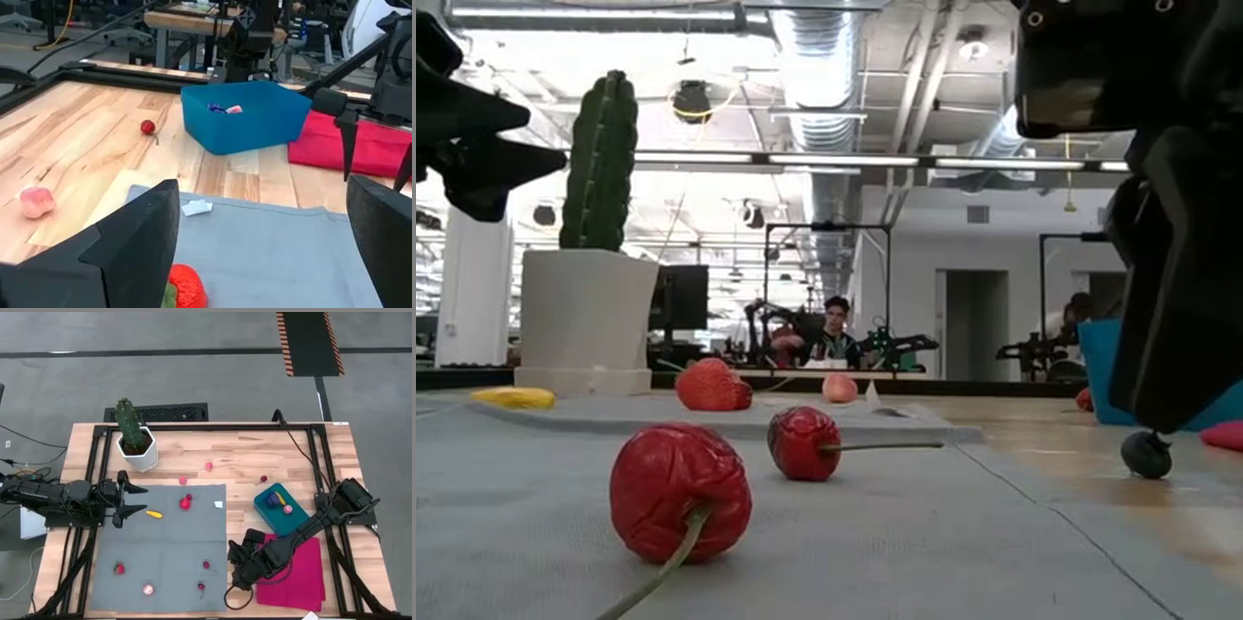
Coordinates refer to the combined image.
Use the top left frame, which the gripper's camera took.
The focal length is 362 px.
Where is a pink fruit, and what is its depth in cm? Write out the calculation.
Location: (36, 200)
Opposite edges: (32, 186), (41, 217)
Span in pixels = √((41 − 32)² + (217 − 186)²) = 32 px
Real span ≈ 3.2 cm
Distance from the camera = focal length × real span / span in pixels = 362 × 3.2 / 32 = 36.2 cm
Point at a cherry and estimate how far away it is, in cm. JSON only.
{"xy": [148, 127], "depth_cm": 55.6}
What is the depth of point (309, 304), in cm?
29.3
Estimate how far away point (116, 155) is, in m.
0.485
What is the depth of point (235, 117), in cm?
50.9
